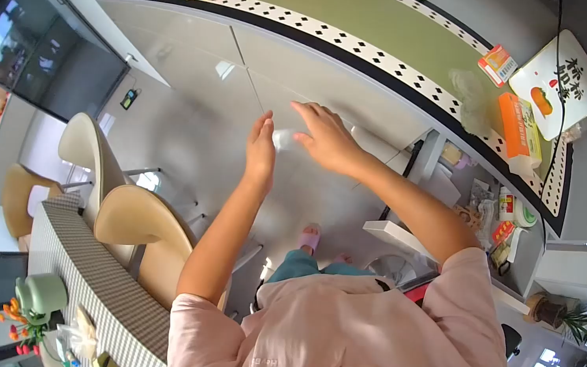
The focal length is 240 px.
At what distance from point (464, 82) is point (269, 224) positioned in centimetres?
126.9

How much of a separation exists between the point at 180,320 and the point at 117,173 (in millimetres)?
699

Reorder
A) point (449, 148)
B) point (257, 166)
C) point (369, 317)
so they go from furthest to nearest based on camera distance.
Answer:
point (449, 148) → point (257, 166) → point (369, 317)

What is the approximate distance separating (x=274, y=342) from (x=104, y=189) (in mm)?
700

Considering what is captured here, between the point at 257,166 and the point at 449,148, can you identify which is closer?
the point at 257,166

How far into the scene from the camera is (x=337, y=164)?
33.9cm

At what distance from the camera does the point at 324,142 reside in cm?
34.3

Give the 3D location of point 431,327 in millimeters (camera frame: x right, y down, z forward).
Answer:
(152, 166, 206)

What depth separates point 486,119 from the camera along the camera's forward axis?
32.8 centimetres

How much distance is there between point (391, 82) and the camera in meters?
0.368

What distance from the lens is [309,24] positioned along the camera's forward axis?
0.393 m

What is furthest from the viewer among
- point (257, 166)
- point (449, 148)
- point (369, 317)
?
point (449, 148)

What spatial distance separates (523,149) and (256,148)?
0.483 m

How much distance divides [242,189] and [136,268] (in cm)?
87.3

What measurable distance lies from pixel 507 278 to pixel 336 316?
49.4 centimetres

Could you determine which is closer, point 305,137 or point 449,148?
point 305,137

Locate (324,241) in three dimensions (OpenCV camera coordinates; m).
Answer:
(0.196, 0.368, 1.501)

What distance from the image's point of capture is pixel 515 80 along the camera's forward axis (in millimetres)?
327

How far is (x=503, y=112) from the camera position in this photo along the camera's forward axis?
1.073 ft

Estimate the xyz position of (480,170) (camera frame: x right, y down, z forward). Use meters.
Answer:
(0.467, -0.034, 0.474)

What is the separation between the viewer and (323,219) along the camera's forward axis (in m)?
1.407

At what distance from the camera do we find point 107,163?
629 millimetres
